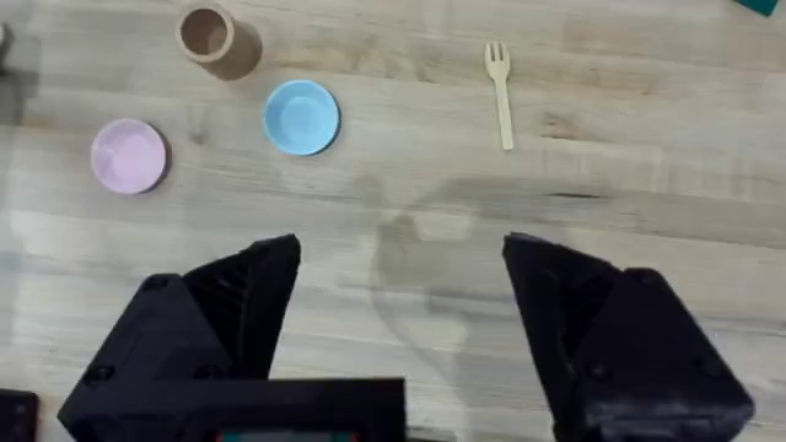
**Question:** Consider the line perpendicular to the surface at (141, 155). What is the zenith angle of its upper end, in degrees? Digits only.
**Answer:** 2

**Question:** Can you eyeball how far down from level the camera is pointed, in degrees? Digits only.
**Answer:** 87

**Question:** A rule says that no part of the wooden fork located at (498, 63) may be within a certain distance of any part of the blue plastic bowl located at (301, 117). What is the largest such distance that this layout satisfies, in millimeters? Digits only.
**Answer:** 161

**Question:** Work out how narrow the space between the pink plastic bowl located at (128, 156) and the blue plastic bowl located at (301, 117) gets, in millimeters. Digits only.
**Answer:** 106

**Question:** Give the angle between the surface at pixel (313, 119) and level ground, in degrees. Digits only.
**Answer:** 6

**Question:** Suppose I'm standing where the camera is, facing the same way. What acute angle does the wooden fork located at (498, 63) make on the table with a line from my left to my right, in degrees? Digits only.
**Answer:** 88

